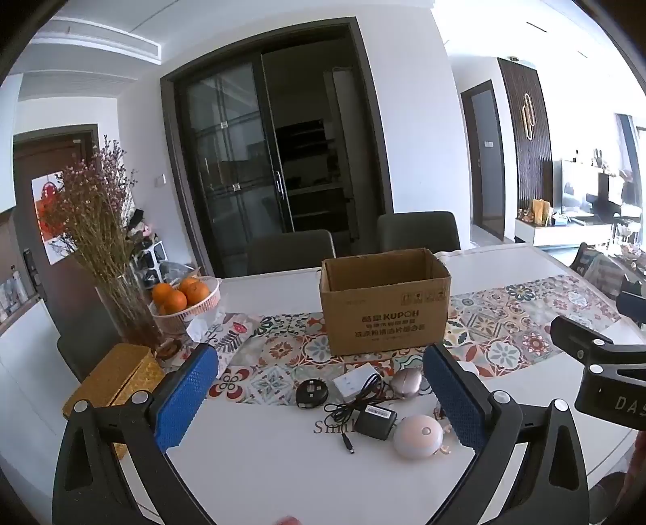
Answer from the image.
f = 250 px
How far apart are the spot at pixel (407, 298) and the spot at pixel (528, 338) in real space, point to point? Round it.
Close to 31 cm.
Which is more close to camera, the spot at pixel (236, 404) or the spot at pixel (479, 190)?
The closer one is the spot at pixel (236, 404).
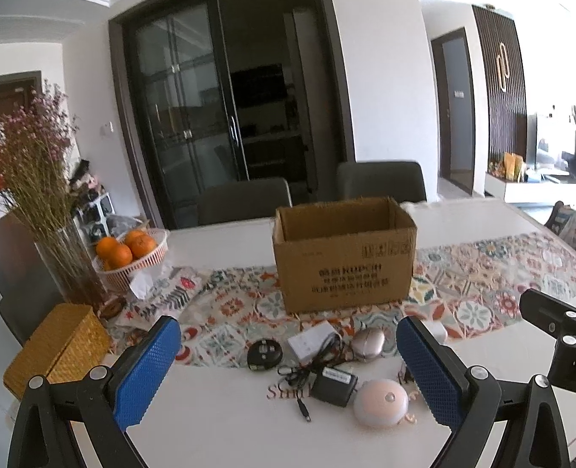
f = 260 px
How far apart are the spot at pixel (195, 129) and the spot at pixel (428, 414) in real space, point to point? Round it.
Close to 189 cm.
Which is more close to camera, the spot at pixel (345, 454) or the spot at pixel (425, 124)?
The closer one is the spot at pixel (345, 454).
